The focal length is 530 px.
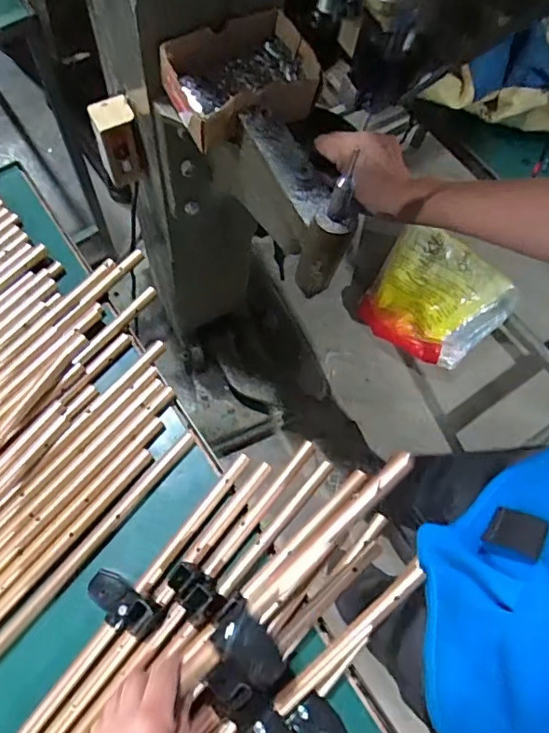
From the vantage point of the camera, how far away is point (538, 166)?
82.9 cm

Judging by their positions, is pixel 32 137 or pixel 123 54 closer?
pixel 123 54

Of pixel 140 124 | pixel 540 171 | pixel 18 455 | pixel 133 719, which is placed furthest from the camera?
pixel 540 171

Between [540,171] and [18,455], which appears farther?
[540,171]

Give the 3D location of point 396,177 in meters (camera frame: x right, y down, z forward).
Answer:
(0.116, -0.182, 0.520)

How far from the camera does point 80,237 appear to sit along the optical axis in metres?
1.343

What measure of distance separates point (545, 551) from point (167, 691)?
28.8 centimetres

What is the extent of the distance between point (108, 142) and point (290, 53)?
0.252 metres

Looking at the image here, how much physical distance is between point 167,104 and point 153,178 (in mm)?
163

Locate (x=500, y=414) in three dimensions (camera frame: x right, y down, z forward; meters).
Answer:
(0.573, 0.123, 1.410)

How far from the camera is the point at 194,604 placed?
1.699 ft

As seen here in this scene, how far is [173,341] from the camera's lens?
50.31 inches

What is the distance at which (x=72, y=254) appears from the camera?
2.202 feet

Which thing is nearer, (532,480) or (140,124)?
(532,480)

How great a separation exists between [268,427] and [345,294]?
457 mm

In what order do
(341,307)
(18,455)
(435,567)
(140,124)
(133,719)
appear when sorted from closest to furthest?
(133,719) < (435,567) < (18,455) < (140,124) < (341,307)

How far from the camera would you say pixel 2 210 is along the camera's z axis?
0.670m

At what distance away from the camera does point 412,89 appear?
0.342m

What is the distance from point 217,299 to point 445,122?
58.9cm

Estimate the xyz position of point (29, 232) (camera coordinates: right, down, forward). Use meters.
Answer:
(-0.321, -0.175, 0.664)

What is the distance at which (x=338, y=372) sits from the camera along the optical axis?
141.3 centimetres

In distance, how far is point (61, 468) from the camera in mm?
563

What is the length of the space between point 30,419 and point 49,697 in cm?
27.8
